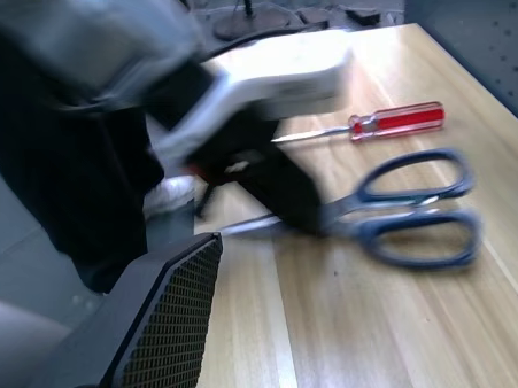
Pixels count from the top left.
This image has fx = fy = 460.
For a grab at the centre of this view, which way would the grab be too far relative to the handle, left or right?
A. right
B. left
Answer: B.
Should a rope on the handle be pulled leftwards to centre it in the frame?
A. yes
B. no
Answer: A.
